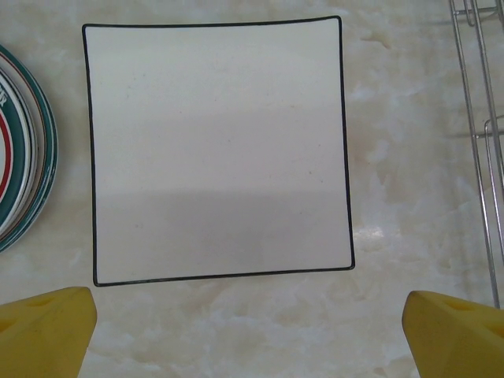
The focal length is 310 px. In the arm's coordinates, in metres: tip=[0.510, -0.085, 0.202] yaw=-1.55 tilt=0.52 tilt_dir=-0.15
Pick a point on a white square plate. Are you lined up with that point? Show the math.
White square plate: at (217, 120)
Where the gripper would land: (228, 242)
Offset right in the image ≈ -0.011 m
Offset up in the image ≈ 0.109 m
Image right, in the arm's axes = (cos(yaw), sin(yaw)) = (cos(-1.55), sin(-1.55)) = (0.021, -1.000)
Image up, in the arm's axes = (-sin(yaw), cos(yaw)) = (1.000, 0.021)
Move = offset right * image right + offset up * image up = -0.011 * (0.021, -1.000) + 0.109 * (1.000, 0.021) = (0.109, 0.013) m
Goal = tip + move = (0.510, -0.085) + (0.109, 0.013) = (0.619, -0.072) m
Length of the move = sqrt(0.109^2 + 0.013^2) = 0.110 m
Lined up (within 0.02 m)? 0.110 >= 0.02, so no
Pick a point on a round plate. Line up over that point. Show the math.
Round plate: at (18, 72)
Where the gripper would land: (228, 242)
Offset right in the image ≈ -0.166 m
Offset up in the image ≈ 0.135 m
Image right, in the arm's axes = (cos(yaw), sin(yaw)) = (cos(-1.55), sin(-1.55)) = (0.021, -1.000)
Image up, in the arm's axes = (-sin(yaw), cos(yaw)) = (1.000, 0.021)
Move = offset right * image right + offset up * image up = -0.166 * (0.021, -1.000) + 0.135 * (1.000, 0.021) = (0.132, 0.169) m
Goal = tip + move = (0.510, -0.085) + (0.132, 0.169) = (0.642, 0.084) m
Length of the move = sqrt(0.132^2 + 0.169^2) = 0.214 m
Lined up before the move (within 0.02 m)? 0.214 >= 0.02, so no
